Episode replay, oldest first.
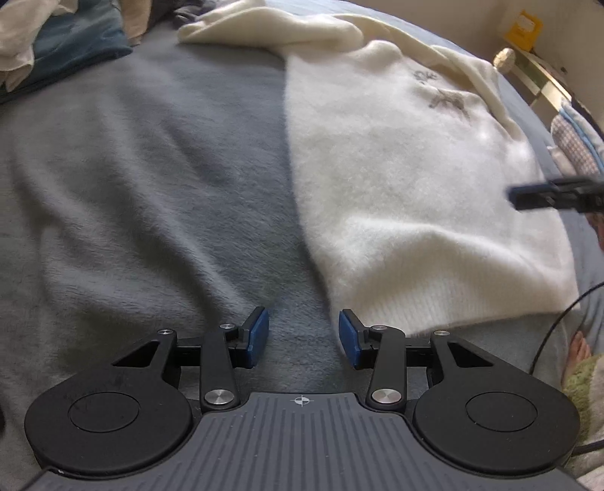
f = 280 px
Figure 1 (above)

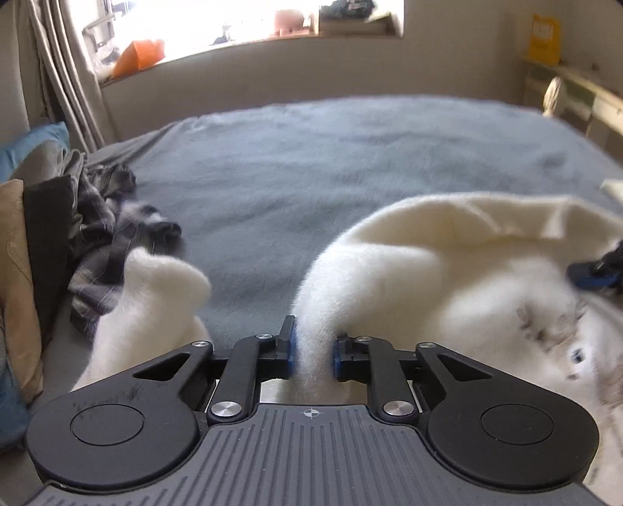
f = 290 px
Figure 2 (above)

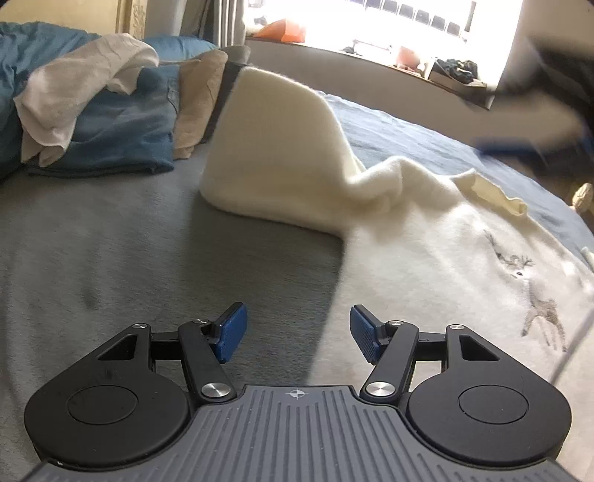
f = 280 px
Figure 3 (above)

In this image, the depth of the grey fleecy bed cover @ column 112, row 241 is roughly 21.4 centimetres.
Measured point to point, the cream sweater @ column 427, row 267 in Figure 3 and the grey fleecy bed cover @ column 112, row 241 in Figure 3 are 29.3 centimetres apart.
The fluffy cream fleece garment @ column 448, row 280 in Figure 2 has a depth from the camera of 20.1 centimetres.
